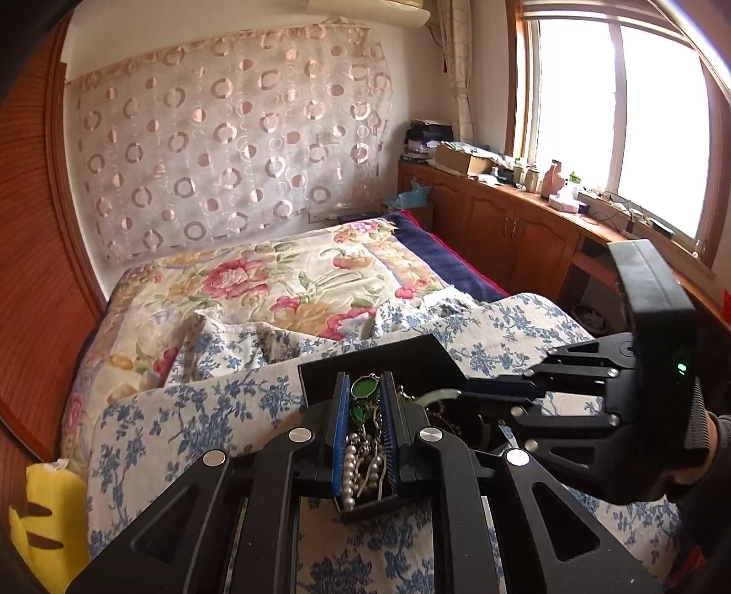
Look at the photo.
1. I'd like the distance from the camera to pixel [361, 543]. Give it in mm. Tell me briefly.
From the viewpoint of this photo, pixel [361, 543] is 157 millimetres away.
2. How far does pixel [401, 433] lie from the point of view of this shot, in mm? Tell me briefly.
Pixel [401, 433] is at a depth of 82 millimetres.
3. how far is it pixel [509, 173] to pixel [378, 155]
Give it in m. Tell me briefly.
Taking depth into account, pixel [509, 173] and pixel [378, 155] are 0.973 metres apart.
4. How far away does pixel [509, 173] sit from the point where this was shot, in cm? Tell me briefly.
The range from the camera to pixel [509, 173] is 148.2 centimetres.
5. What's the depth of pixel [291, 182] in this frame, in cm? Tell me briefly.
The depth of pixel [291, 182] is 178.3 centimetres.
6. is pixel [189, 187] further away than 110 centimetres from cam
yes
